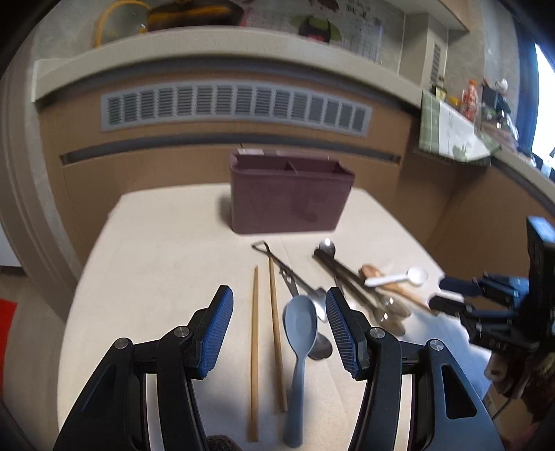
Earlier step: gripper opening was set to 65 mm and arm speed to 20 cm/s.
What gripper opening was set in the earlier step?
The gripper opening was set to 65 mm.
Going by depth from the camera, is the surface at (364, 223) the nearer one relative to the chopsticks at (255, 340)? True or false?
False
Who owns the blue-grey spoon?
I can't tell from the photo who owns the spoon.
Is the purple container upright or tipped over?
Upright
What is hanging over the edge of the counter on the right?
A green and white cloth is hanging over the edge of the counter.
